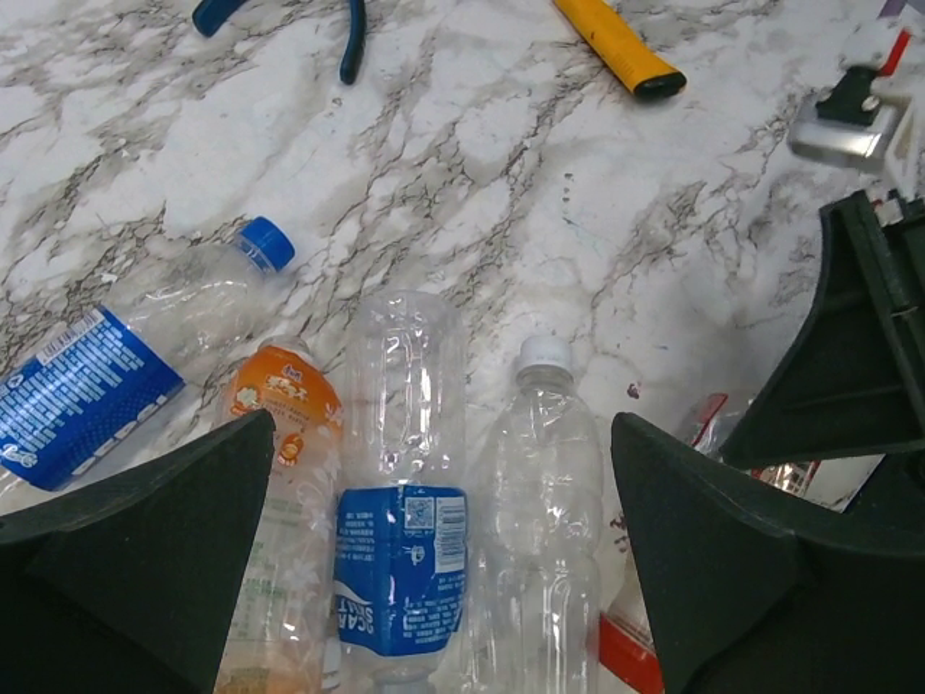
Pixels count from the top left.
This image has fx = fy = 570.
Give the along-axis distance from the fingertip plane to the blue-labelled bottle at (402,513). ~2.5 cm
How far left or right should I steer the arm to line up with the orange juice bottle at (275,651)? 7.0 cm to the left
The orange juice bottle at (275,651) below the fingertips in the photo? yes
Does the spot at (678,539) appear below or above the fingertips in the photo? below
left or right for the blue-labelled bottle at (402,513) left
